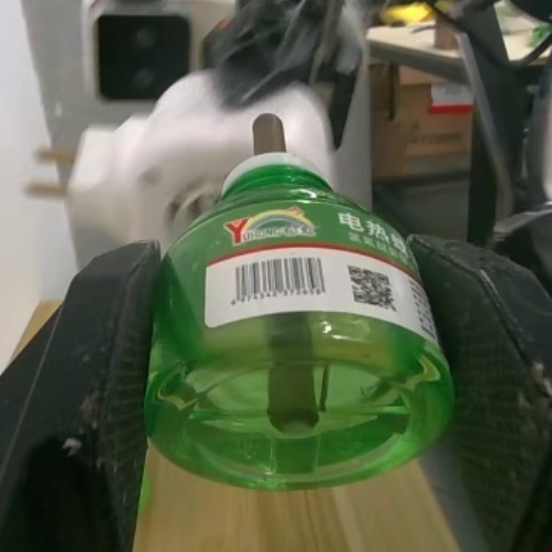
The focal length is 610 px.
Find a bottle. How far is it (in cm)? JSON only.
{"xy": [332, 349], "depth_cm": 6.9}
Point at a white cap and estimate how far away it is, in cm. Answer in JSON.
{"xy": [277, 158], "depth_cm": 11.2}
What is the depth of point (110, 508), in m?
0.06
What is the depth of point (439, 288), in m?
0.08
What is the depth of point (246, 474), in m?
0.09
